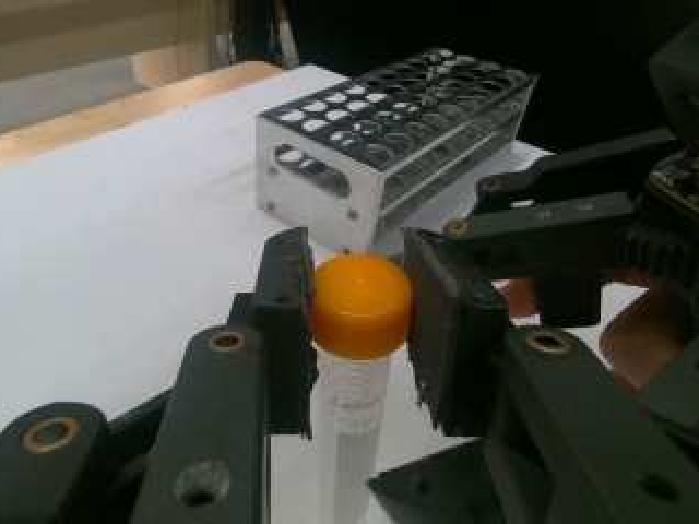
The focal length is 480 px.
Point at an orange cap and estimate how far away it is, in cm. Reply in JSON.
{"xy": [361, 306], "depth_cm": 9.1}
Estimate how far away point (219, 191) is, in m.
0.376
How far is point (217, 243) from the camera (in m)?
0.329
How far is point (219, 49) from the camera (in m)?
1.766
